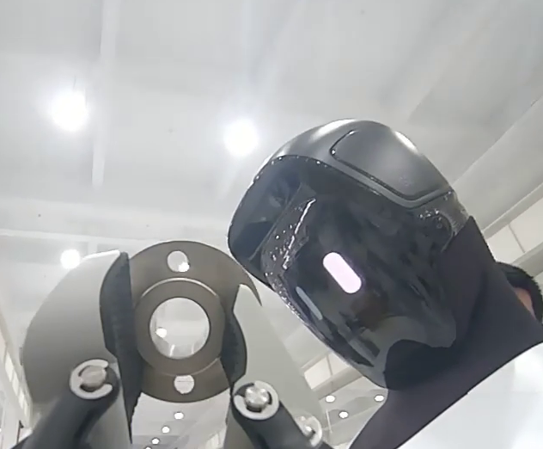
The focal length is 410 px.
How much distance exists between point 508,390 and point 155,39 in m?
4.660

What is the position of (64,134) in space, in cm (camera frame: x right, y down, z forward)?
(-237.3, -108.3, 459.6)

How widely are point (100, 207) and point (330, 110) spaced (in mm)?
3128

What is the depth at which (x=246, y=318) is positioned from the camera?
11.5cm

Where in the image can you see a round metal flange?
(176, 324)

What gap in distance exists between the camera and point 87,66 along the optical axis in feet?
13.895

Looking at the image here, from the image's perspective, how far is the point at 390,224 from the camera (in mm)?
338

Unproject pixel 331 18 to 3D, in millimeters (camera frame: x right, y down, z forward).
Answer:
(564, -2041, 4689)

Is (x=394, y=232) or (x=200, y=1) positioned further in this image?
(x=200, y=1)

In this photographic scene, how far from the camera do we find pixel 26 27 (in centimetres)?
382.6

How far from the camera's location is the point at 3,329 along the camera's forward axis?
6.430 meters

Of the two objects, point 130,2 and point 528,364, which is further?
point 130,2

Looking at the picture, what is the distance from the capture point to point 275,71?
16.019 feet

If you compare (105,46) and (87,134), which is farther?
(87,134)

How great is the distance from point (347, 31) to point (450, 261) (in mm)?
4944

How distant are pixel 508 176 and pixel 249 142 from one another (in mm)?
3816

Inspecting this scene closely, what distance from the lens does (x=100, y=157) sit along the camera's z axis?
4.861 m

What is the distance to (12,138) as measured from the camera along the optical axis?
4436mm
